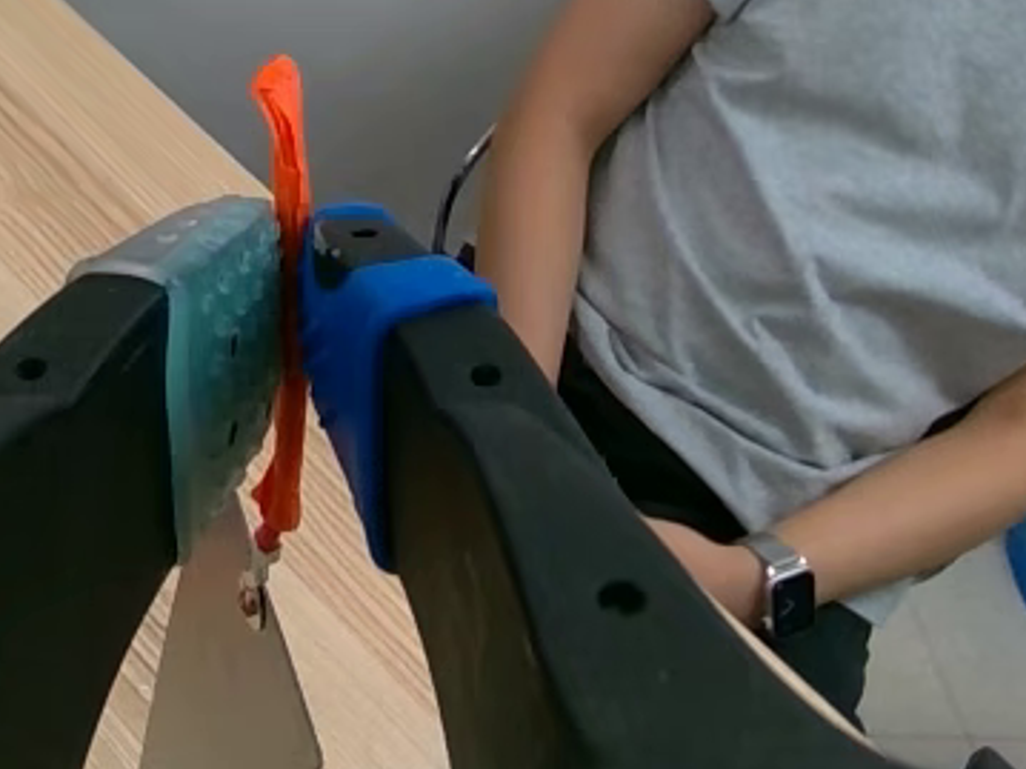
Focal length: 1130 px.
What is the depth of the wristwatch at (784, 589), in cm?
72.3
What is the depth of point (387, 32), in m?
1.04
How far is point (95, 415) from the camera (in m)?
0.09
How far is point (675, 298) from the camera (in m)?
0.79
